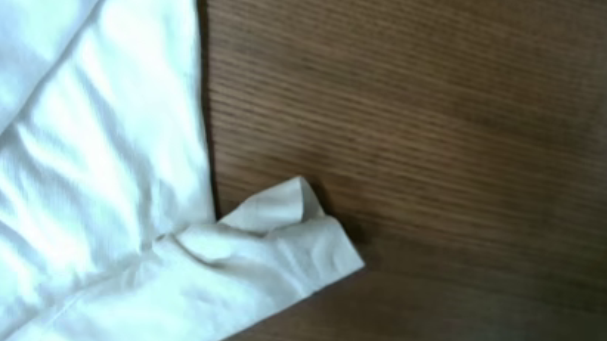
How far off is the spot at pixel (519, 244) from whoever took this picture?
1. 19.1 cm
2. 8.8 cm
1.
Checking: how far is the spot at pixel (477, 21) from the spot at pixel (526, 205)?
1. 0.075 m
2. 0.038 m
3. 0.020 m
1.
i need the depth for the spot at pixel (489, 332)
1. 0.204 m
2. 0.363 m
1.
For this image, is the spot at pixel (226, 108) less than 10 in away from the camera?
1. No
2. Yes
2.
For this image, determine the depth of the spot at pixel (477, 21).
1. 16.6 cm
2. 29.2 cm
1.
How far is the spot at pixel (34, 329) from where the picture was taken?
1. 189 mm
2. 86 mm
1.
